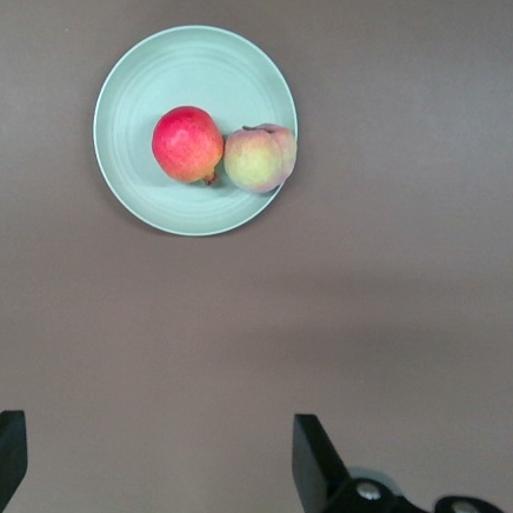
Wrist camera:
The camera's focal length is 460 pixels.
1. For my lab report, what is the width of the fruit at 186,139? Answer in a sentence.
It's about 7.4 centimeters across.
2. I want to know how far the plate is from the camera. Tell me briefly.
Close to 51.0 centimeters.
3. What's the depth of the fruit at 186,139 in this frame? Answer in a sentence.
The fruit at 186,139 sits about 46.5 centimeters away.
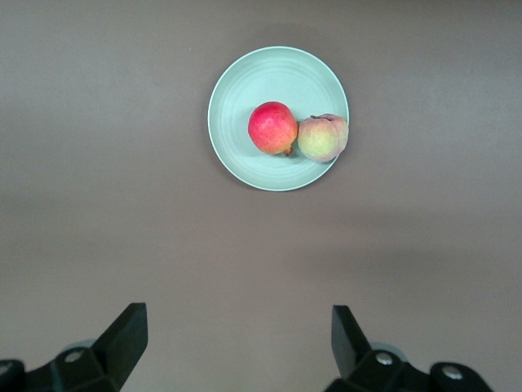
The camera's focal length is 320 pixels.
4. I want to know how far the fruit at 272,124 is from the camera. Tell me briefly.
Close to 46.5 centimeters.
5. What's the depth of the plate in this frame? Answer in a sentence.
The plate sits about 51.1 centimeters away.
